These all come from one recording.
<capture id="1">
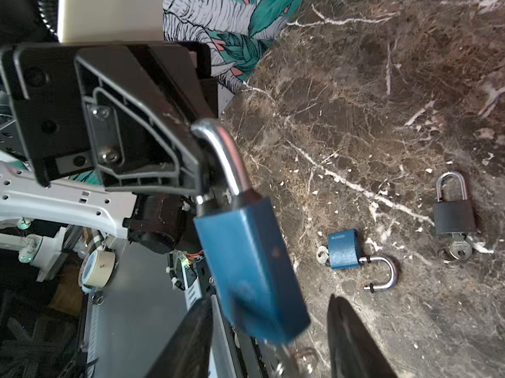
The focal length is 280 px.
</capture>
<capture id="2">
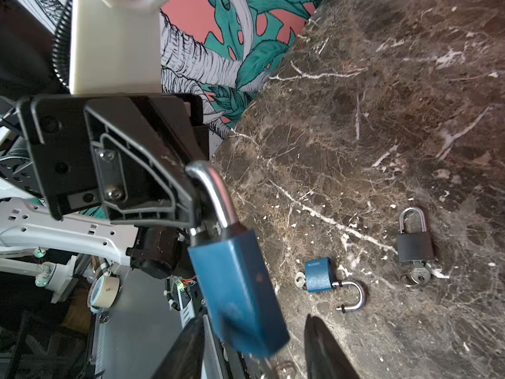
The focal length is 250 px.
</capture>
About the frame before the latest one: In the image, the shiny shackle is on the right.
